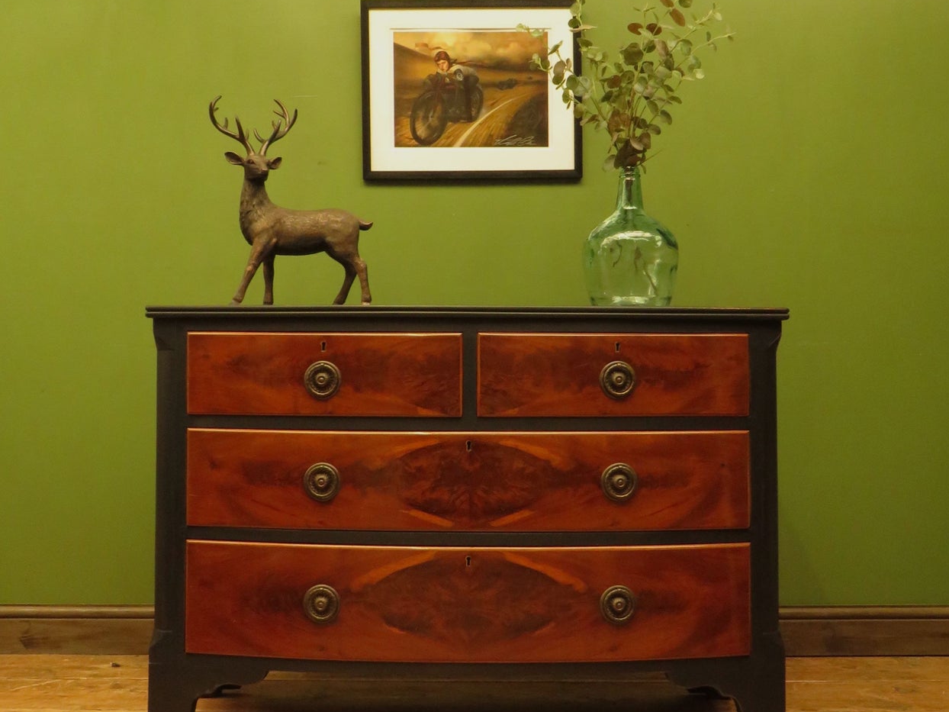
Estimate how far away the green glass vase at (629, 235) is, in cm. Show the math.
Edge pixels: (631, 166), (631, 306)
True size: about 29.7 cm
Apparent size = 306 - 166 = 140 px
Focal length: about 950 px
Distance = focal length * true size / apparent size = 950 * 29.7 / 140 = 201.5 cm
